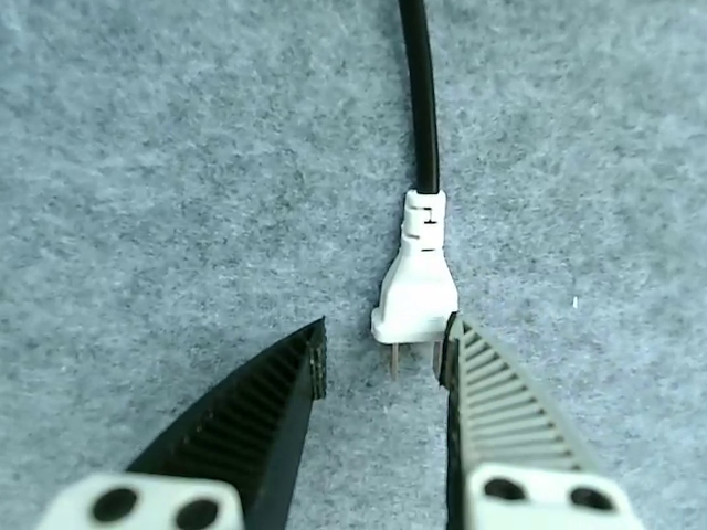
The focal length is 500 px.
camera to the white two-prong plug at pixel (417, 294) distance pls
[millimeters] 129 millimeters
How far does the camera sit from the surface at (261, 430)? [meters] 0.091 meters
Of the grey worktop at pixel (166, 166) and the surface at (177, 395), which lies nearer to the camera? the grey worktop at pixel (166, 166)
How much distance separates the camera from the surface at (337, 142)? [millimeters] 115 millimeters
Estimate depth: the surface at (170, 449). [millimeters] 84 millimeters
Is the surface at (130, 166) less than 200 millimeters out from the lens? yes
